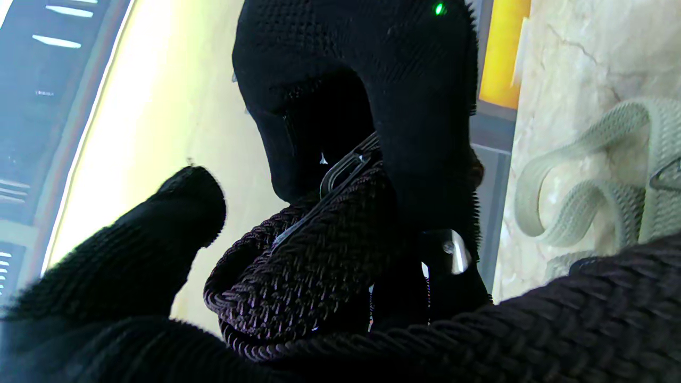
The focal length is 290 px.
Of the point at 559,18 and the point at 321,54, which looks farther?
the point at 559,18

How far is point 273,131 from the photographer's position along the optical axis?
11.2 centimetres

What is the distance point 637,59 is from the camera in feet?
0.803

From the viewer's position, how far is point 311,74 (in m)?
0.091

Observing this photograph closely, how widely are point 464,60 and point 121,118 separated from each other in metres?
0.517

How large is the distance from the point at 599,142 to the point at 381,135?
0.285 meters

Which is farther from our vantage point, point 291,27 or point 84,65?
point 84,65

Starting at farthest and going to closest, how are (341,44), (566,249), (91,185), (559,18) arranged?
1. (91,185)
2. (559,18)
3. (566,249)
4. (341,44)

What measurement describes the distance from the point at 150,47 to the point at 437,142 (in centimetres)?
53.9

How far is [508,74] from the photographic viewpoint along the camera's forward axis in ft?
1.540

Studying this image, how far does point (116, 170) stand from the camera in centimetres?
42.3

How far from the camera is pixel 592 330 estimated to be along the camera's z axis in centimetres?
4.6

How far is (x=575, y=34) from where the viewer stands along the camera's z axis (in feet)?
1.120

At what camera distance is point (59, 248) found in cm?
40.8

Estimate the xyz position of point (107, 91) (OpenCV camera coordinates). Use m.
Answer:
(-0.343, -0.168, 0.439)

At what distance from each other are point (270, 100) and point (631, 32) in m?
0.347

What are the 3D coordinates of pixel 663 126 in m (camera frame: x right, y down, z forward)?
(0.206, -0.047, 0.177)

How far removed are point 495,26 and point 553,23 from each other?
3.76 inches

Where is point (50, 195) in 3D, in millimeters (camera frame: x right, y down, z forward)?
(-411, -9, 418)

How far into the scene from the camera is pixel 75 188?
419mm

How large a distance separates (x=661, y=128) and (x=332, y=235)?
232 mm

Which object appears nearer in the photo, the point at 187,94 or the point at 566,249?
the point at 566,249

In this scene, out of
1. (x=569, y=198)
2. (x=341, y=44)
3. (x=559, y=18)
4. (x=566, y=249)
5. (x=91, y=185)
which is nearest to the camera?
(x=341, y=44)
